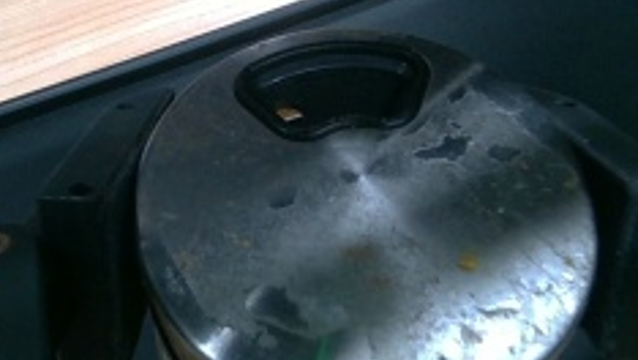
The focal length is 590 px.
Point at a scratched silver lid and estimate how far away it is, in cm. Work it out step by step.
Pixel: (369, 249)
Edges: (140, 225), (593, 225)
Span in the image = 593 − 140 = 453 px
Real span ≈ 5.6 cm
Distance from the camera = focal length × real span / span in the image = 590 × 5.6 / 453 = 7.3 cm
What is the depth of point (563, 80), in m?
0.264
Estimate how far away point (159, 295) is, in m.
0.069
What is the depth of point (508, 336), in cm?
6.5
